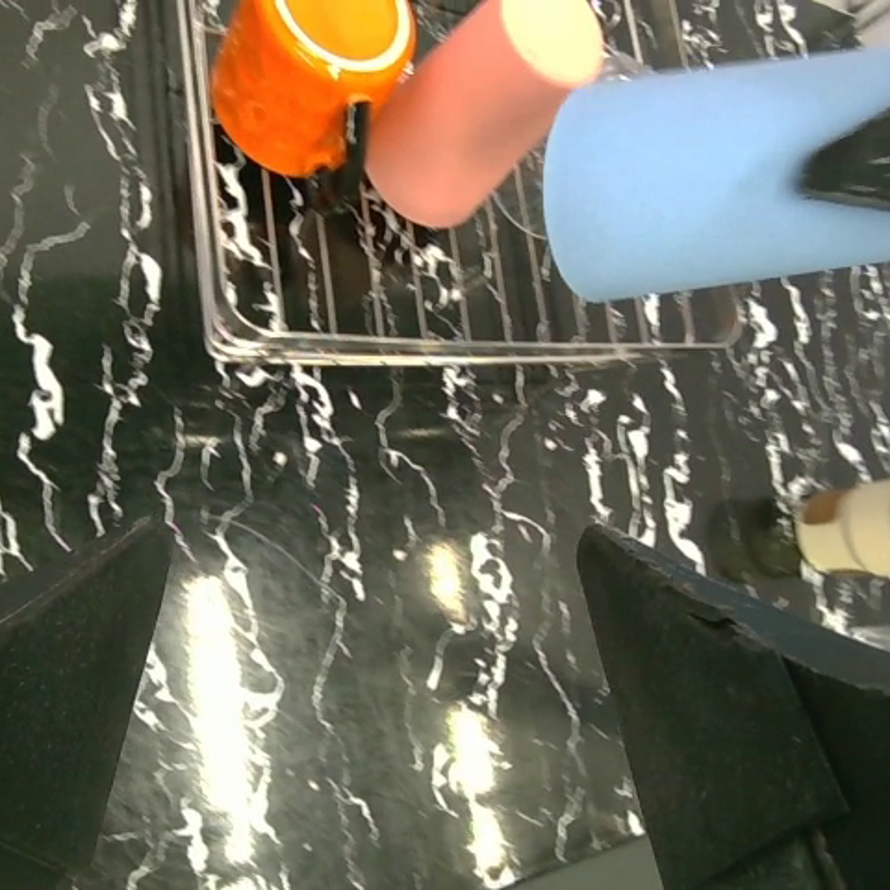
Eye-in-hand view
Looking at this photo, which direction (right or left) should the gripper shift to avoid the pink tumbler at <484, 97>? left
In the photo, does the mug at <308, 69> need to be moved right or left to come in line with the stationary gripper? right
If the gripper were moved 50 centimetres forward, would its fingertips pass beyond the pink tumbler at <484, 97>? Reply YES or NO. YES
